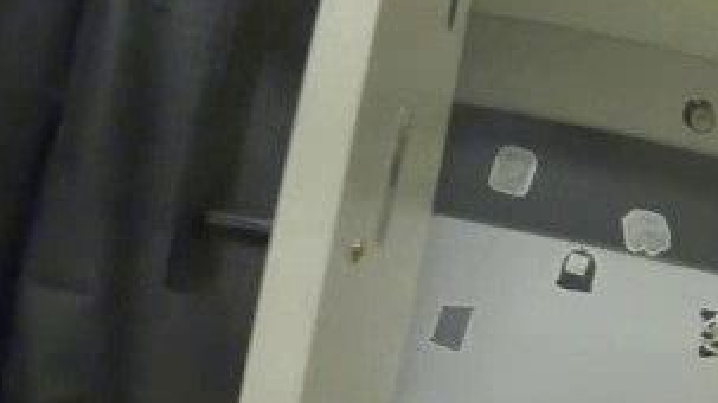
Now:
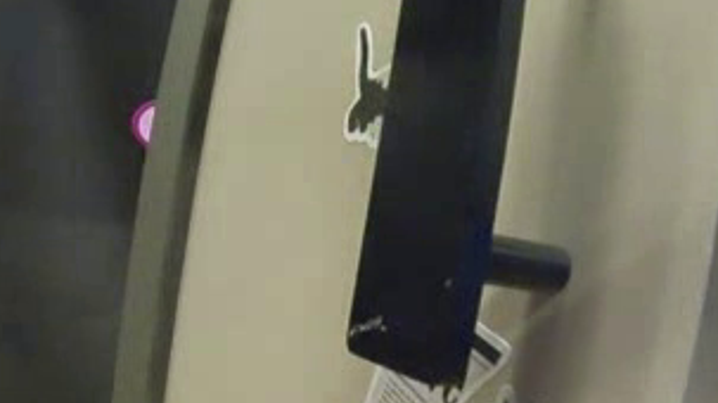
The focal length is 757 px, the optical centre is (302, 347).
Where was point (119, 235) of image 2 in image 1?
hidden
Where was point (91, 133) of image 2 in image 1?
hidden
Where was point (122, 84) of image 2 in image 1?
hidden
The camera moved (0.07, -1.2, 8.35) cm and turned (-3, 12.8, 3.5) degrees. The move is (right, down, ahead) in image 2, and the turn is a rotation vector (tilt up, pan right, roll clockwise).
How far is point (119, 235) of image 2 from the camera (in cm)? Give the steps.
Match in image 1: hidden, so can't triangulate
Estimated depth ≈ 69.7 cm
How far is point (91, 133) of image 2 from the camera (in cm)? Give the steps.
Match in image 1: hidden, so can't triangulate
Estimated depth ≈ 67.9 cm
